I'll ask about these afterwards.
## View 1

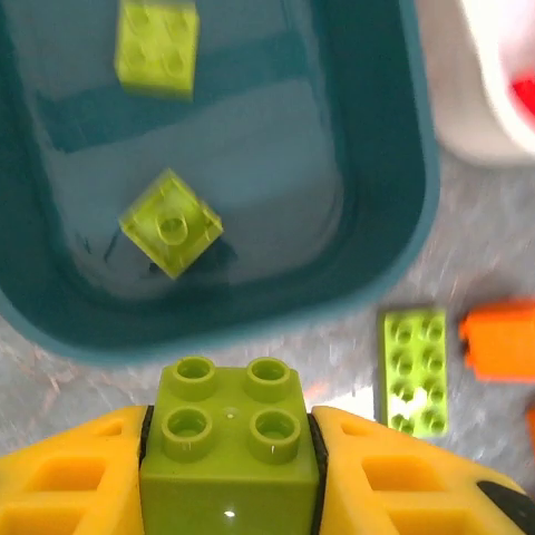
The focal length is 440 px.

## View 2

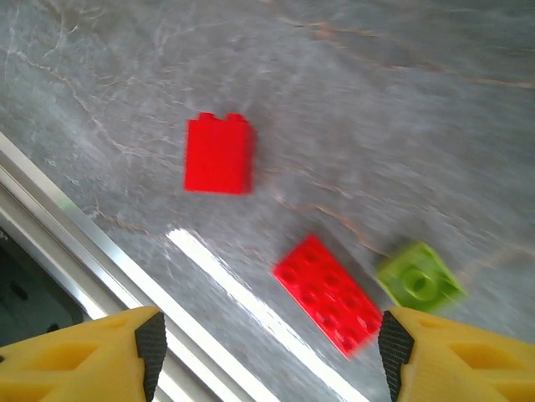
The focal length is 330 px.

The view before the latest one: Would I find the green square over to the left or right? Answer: left
